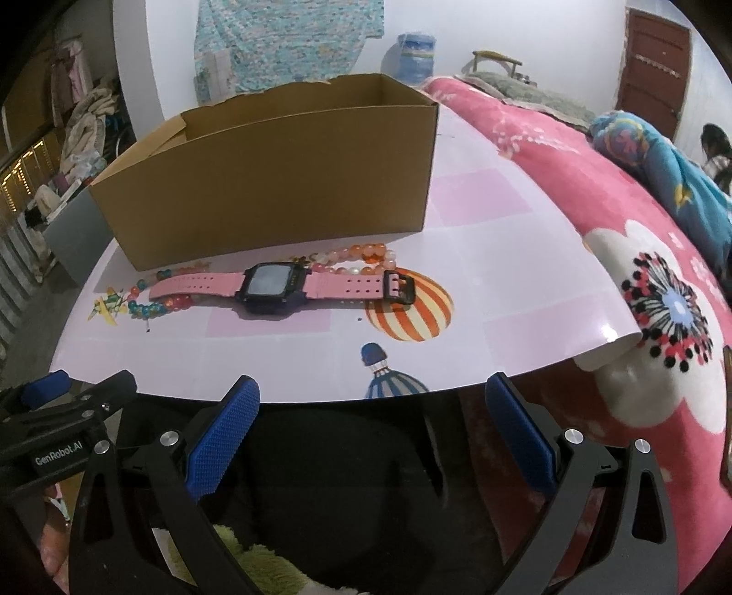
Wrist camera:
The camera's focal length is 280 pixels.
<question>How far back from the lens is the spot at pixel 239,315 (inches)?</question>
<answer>About 7.3in from the camera.</answer>
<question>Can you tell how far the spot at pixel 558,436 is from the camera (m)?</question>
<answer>0.064m.</answer>
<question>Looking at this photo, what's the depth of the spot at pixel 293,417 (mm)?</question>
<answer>Roughly 139mm.</answer>
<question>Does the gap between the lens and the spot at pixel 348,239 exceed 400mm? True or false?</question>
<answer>False.</answer>
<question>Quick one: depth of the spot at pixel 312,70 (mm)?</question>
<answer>1437mm, roughly.</answer>
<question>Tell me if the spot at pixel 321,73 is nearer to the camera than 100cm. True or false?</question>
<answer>False.</answer>
